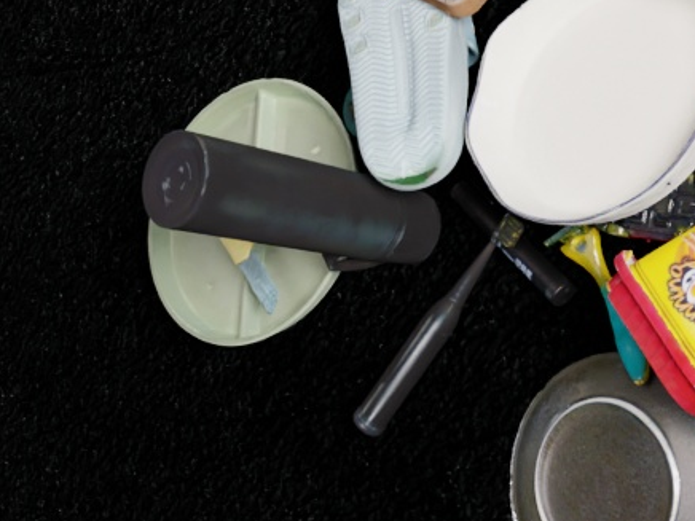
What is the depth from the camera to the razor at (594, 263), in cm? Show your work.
Edges: (560, 229), (651, 374)
Physical span across the view ≈ 11.6 cm
Span in pixels = sqrt((651 - 560)^2 + (374 - 229)^2) = 171 px
Focal length ≈ 1460 px
Distance = focal length * physical span / span in pixels = 1460 * 11.6 / 171 = 99.0 cm
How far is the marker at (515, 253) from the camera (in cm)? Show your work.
Edges: (454, 184), (570, 300)
Physical span across the view ≈ 12.0 cm
Span in pixels = sqrt((570 - 454)^2 + (300 - 184)^2) = 164 px
Distance = focal length * physical span / span in pixels = 1460 * 12.0 / 164 = 106.8 cm
